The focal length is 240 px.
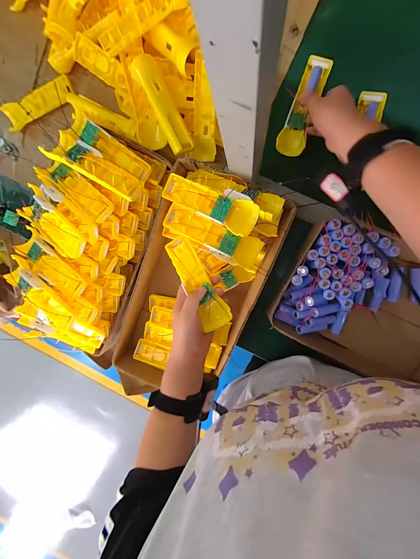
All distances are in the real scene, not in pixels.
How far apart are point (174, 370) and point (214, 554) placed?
0.647 ft

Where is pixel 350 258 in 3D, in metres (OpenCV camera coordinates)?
(0.232, -0.035, 0.398)

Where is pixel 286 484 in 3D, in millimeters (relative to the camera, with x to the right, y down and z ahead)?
(55, 148, 173)

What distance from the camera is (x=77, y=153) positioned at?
1.249ft

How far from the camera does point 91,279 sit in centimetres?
43.1

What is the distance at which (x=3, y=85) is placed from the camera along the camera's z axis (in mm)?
519

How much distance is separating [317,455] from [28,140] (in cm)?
75.2

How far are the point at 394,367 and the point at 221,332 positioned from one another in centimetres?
35.3

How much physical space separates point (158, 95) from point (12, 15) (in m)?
0.409

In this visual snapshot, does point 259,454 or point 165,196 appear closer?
point 259,454

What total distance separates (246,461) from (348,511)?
0.272 ft

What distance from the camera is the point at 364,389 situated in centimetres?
21.1

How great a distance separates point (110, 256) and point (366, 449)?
449mm

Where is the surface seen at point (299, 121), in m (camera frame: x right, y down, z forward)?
(0.162, -0.286, 0.434)

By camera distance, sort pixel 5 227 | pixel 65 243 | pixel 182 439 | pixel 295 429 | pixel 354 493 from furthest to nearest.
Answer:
pixel 5 227 > pixel 65 243 > pixel 182 439 > pixel 295 429 > pixel 354 493

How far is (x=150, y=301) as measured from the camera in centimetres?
50.0

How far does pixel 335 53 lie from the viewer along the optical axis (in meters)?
0.492

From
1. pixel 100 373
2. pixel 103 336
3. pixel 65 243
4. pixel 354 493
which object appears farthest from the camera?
pixel 100 373

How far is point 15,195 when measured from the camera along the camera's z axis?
1.868 ft

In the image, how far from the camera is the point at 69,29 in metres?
0.433

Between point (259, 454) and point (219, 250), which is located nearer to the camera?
point (259, 454)

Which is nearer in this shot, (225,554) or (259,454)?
(225,554)

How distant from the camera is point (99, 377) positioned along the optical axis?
4.837 ft
